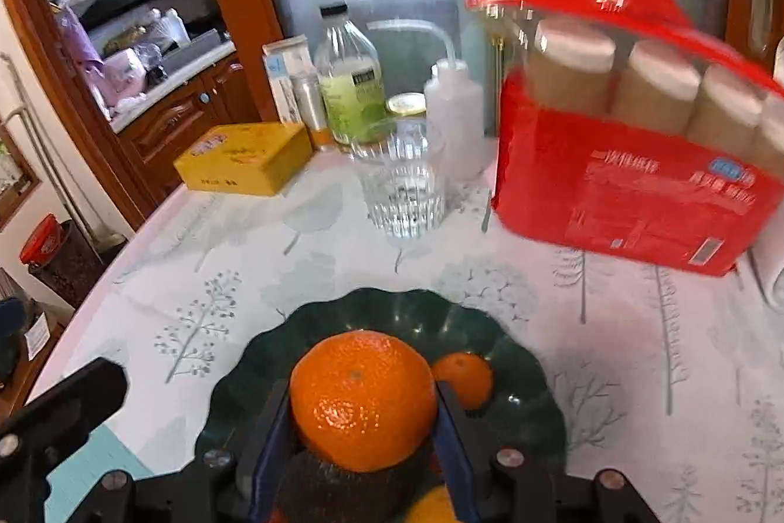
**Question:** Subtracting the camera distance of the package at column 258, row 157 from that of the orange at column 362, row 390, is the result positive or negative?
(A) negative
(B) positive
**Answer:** A

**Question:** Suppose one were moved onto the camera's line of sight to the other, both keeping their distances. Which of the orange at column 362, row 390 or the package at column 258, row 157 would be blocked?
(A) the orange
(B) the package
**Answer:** B

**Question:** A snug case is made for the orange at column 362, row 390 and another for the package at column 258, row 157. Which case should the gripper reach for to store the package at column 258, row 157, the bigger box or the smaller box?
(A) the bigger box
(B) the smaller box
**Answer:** A

